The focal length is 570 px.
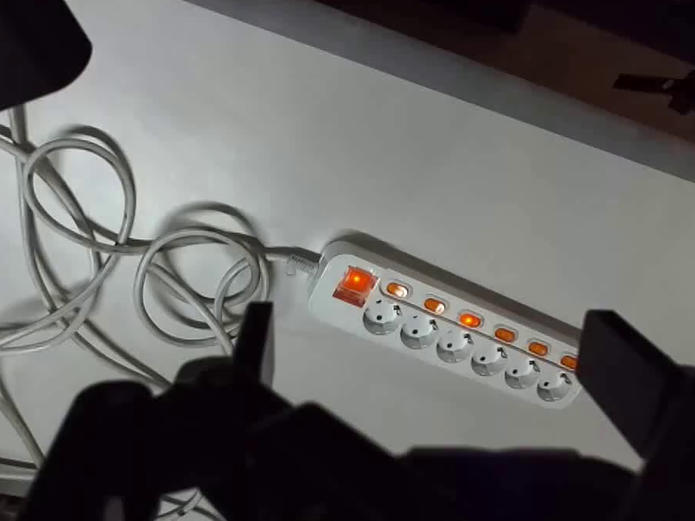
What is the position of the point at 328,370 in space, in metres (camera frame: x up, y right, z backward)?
(-0.121, -0.021, -0.621)

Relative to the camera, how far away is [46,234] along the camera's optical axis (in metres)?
0.52

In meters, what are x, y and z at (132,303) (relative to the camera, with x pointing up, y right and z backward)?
(-0.043, -0.214, -0.559)

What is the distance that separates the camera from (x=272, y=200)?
539 mm

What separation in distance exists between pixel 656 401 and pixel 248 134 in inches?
17.25

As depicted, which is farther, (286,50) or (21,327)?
(21,327)

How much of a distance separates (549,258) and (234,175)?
333 mm

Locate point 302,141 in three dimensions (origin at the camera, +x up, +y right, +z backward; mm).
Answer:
(109, -42, -521)

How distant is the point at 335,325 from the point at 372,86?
226 millimetres

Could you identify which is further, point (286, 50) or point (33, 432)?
point (33, 432)

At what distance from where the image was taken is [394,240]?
1.875 ft

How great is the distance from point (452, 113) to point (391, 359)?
0.873ft

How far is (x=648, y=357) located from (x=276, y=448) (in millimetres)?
91

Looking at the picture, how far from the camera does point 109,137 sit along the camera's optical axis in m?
0.49

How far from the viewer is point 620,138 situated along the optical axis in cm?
56.7

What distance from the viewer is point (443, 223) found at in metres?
0.57

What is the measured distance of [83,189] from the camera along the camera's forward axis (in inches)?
20.07

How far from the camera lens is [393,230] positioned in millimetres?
568

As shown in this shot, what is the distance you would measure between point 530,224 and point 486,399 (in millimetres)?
215

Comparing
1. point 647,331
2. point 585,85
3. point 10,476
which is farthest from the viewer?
point 585,85

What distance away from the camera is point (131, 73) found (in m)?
0.48

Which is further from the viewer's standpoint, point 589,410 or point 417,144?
point 589,410

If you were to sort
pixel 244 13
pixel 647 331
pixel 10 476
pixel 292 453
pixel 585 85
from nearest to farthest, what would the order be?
pixel 292 453
pixel 244 13
pixel 10 476
pixel 647 331
pixel 585 85
